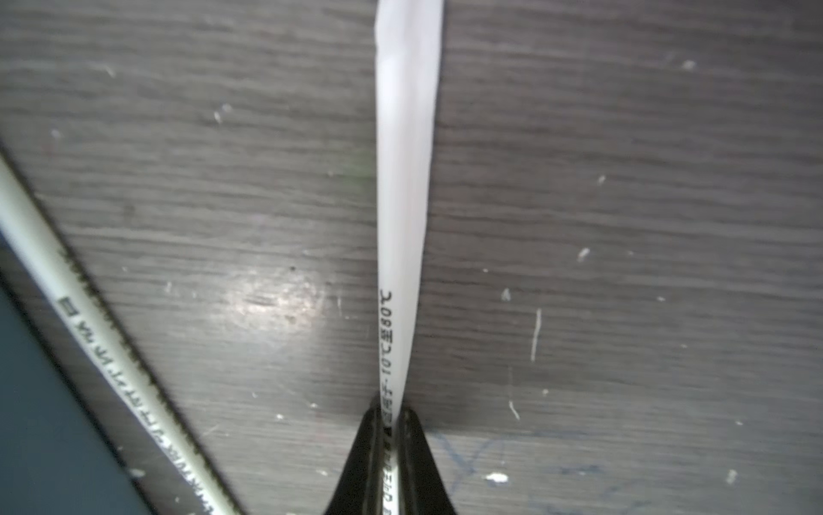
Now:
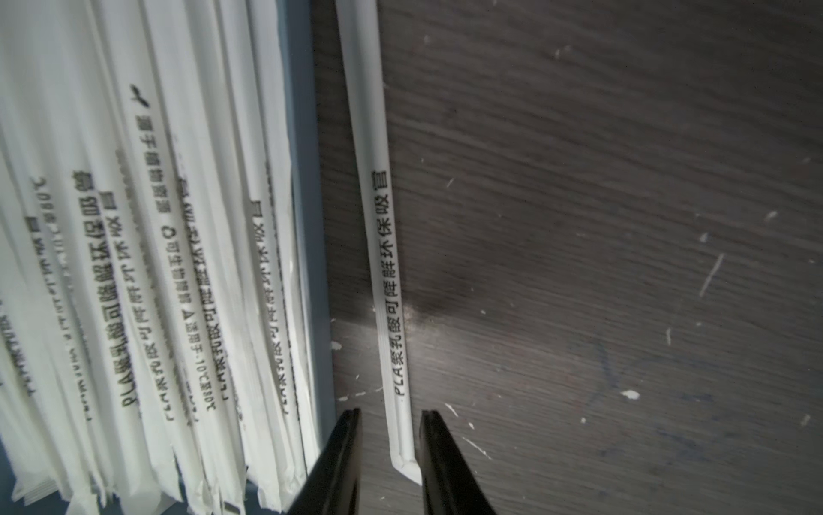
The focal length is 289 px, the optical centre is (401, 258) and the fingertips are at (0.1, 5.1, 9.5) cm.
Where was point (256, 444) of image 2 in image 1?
out of view
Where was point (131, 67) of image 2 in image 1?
out of view
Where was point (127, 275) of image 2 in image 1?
out of view
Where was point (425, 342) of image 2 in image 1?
[232, 456]
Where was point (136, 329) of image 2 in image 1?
out of view
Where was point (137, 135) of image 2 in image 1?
out of view
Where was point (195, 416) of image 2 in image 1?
out of view
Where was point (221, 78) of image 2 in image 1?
out of view
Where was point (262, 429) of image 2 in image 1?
out of view
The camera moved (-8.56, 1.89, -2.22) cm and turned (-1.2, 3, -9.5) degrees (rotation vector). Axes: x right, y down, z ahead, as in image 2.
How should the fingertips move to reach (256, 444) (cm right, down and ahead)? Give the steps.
In image 1: out of view, so can't triangulate
Depth ≈ 13.2 cm
Right of the camera ≈ -6.6 cm
Down from the camera ≈ 7.9 cm
Offset = (right, down, depth) - fingertips = (-6.6, 7.9, 13.2) - (0.1, 5.1, 9.5) = (-6.7, 2.8, 3.7) cm
Would the fingertips close on that exact spot? no
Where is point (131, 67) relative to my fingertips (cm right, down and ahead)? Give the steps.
In image 1: out of view, so can't triangulate
Depth ≈ 8.4 cm
Right of the camera ≈ -7.8 cm
Down from the camera ≈ -5.2 cm
Offset = (right, down, depth) - fingertips = (-7.8, -5.2, 8.4) - (0.1, 5.1, 9.5) = (-7.9, -10.3, -1.1) cm
Would the fingertips close on that exact spot? no
